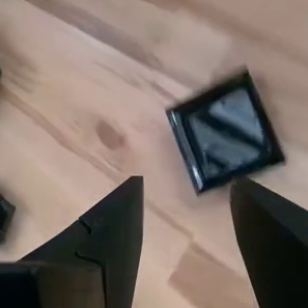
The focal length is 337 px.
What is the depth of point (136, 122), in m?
0.264
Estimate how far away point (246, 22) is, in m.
0.221
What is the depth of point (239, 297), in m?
0.222
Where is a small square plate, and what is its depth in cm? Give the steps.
Position in the image: (226, 141)
Edges: (179, 149), (266, 114)
Size in the image = √((266 − 179)² + (149 − 114)²) = 94 px
Actual size ≈ 6.1 cm
Depth = focal length × actual size ÷ size in the image = 337 × 6.1 ÷ 94 = 21.9 cm
